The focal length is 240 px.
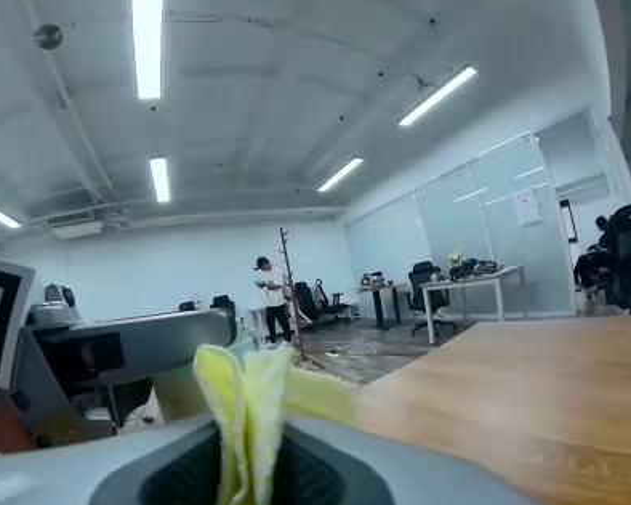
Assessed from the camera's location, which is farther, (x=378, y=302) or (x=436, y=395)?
(x=378, y=302)

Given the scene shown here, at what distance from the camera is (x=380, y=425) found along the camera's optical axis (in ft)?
0.99

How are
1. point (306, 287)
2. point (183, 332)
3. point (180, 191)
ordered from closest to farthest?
point (183, 332), point (180, 191), point (306, 287)

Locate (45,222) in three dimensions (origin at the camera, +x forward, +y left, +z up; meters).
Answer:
(2.635, 4.587, 0.787)

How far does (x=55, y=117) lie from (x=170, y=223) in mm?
3013

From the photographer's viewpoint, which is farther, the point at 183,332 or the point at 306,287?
the point at 306,287

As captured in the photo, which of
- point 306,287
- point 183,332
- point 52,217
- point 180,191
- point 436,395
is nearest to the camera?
point 183,332

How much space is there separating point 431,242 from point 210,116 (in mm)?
4187

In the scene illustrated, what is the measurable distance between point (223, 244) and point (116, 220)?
2.23 metres

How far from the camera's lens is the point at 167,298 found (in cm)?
414.8

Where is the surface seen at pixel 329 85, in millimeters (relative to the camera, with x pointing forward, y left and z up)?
(3435, -305, 2469)

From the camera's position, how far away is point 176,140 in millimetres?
3403

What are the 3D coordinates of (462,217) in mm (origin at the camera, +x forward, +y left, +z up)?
(3928, -2390, 611)

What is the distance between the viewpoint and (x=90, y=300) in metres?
3.38

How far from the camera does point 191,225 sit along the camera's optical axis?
472.5cm

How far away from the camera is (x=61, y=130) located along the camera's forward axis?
1.85 meters

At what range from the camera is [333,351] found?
3.30 metres

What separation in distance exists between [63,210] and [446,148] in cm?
695.9

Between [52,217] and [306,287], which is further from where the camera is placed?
[306,287]

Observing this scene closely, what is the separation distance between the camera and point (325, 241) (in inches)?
238.69

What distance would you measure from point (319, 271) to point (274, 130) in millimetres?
3180

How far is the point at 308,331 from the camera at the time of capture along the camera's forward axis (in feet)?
16.22

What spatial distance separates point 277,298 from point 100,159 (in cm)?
377.3
